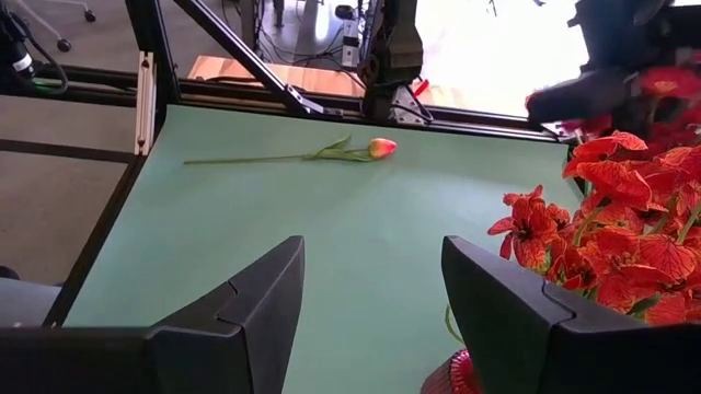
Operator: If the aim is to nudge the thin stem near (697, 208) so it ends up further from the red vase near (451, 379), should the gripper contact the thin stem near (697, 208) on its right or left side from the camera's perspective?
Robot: left
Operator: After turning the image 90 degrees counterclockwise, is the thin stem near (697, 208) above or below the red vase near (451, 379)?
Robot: above
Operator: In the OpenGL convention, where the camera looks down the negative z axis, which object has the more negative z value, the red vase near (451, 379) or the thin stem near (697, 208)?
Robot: the red vase
